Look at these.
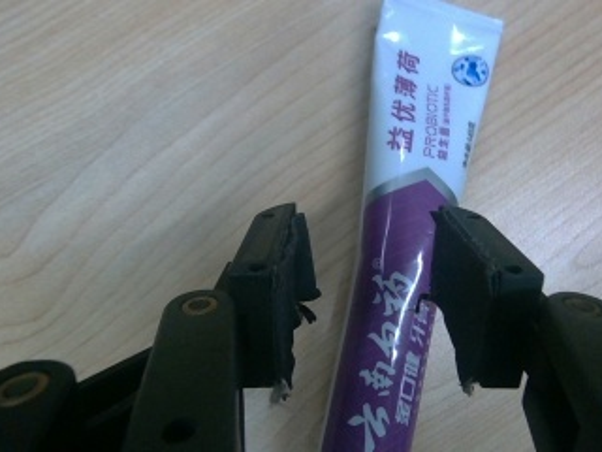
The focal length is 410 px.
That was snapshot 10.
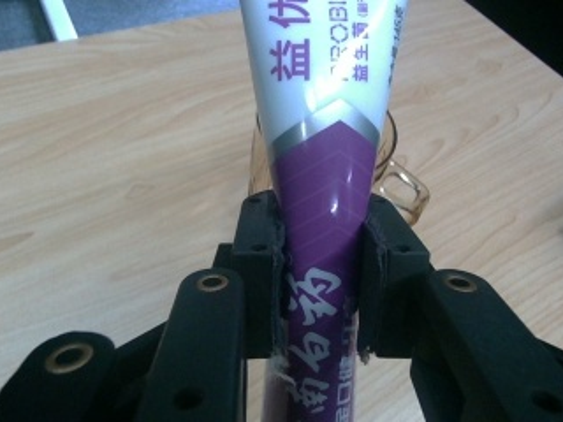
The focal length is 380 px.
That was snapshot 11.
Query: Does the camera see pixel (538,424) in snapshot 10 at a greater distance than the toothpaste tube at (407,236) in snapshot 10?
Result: no
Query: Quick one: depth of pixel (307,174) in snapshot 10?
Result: 152 mm
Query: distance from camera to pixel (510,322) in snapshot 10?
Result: 70 mm
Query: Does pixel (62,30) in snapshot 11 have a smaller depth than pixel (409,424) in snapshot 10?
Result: no
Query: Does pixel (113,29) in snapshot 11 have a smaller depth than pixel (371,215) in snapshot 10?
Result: no
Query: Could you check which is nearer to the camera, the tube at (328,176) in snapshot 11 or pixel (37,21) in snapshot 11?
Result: the tube at (328,176) in snapshot 11
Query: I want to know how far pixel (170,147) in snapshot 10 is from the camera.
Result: 154 mm
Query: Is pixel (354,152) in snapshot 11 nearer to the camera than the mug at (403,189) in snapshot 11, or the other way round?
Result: pixel (354,152) in snapshot 11
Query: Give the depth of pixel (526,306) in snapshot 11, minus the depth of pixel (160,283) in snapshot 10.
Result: 130 mm
